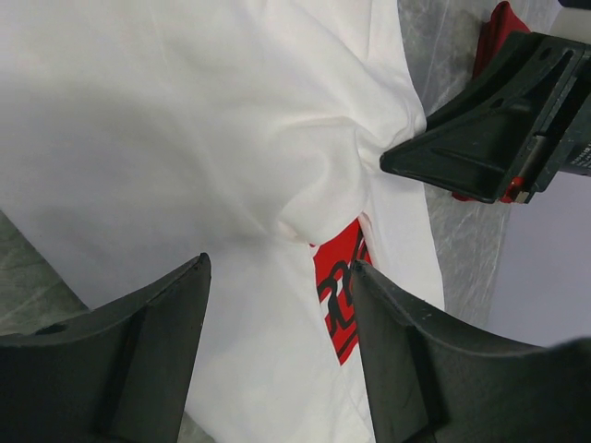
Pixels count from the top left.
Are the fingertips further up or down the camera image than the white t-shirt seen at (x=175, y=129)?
down
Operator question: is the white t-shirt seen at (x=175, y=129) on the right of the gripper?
no
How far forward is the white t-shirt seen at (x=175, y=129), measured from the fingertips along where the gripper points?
6cm
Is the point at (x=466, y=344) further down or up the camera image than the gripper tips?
down
